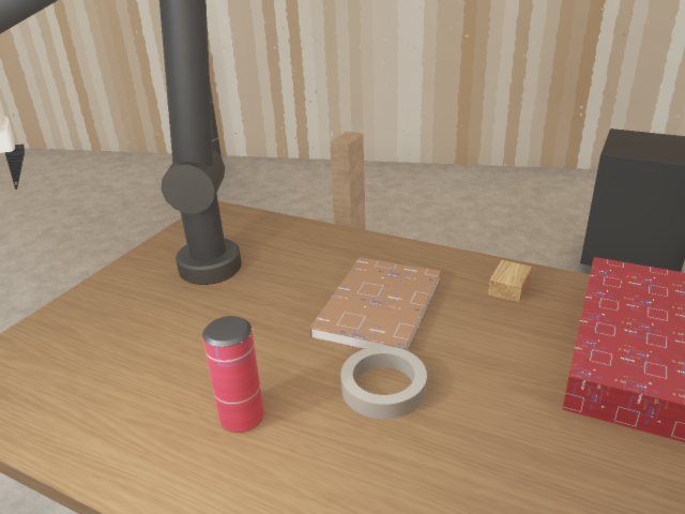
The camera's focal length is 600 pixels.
Could you estimate how far the block at pixel column 510, row 281 is from the camera (centimetres)?
=> 89.2 cm
Is it the case that the can at pixel column 233, row 373 is closer to the camera than the book at pixel column 377, row 305? True or false?
=> true
depth from camera for the spot at column 199, row 380
Give it in centimetres.
=> 77.5 cm
Checking: how far is the spot at column 650, row 174 from my camera right now (centimetres)?
=> 221.0 cm
Looking at this photo, what's the depth of the spot at column 21, row 10 (centimetres)?
=> 74.7 cm
In this picture, how far from the camera is the spot at column 174, row 235 (centimetres)?
=> 112.6 cm
the depth at the spot at column 197, row 200 (centimetres)?
=> 90.1 cm
Estimate how far from the lens the spot at column 17, row 495 is. Give it in centimetres.
=> 161.7 cm
